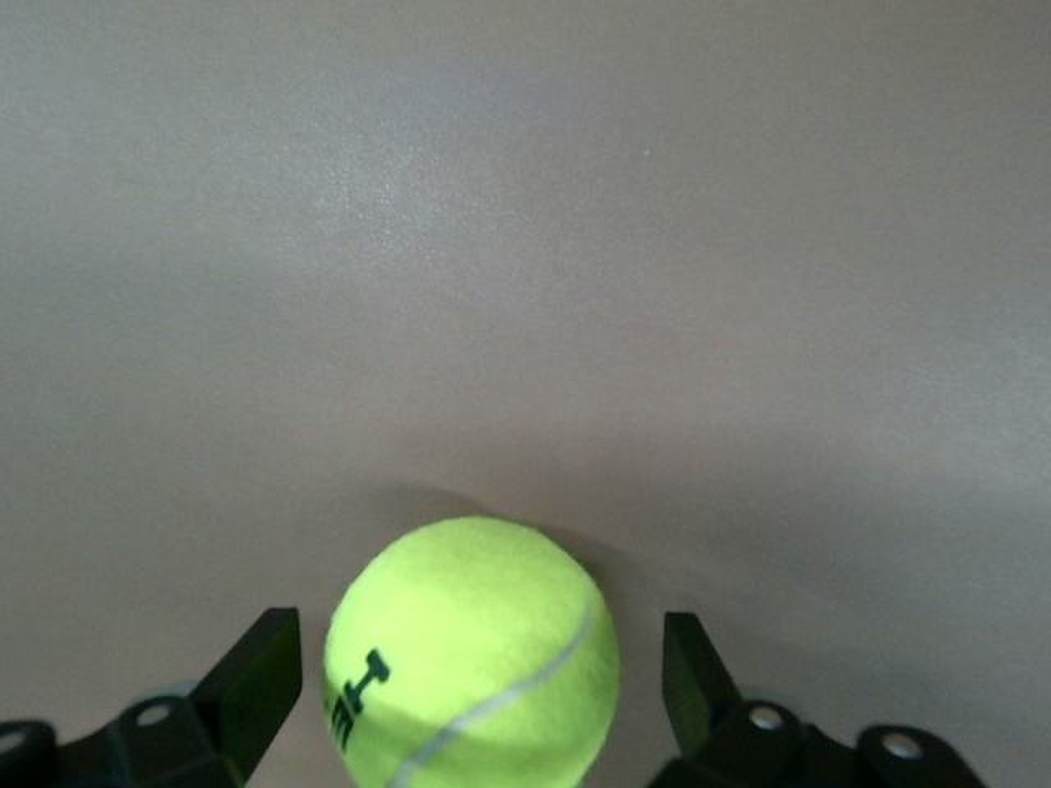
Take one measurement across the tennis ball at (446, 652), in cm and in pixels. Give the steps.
Physical size: about 6.2 cm
Opposite edges: (324, 652), (616, 652)
Size in the image = 616 - 324 = 292 px
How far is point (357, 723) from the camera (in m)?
0.123
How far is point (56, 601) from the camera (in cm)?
18.0
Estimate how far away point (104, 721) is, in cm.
18.2
